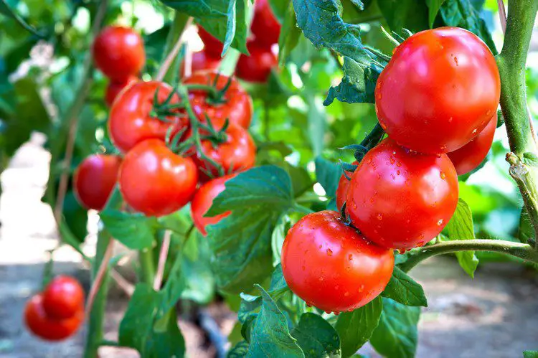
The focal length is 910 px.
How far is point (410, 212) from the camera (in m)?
0.534
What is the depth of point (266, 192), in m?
0.733
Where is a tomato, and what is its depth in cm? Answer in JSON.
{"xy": [438, 90], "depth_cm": 50.8}
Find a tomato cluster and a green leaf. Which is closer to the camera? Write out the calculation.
Tomato cluster: pixel (400, 169), depth ≈ 53.3 cm
Green leaf: pixel (463, 233), depth ≈ 62.4 cm
Depths: 53.3 < 62.4
Closer to the camera: tomato cluster
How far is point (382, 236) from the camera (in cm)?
54.5
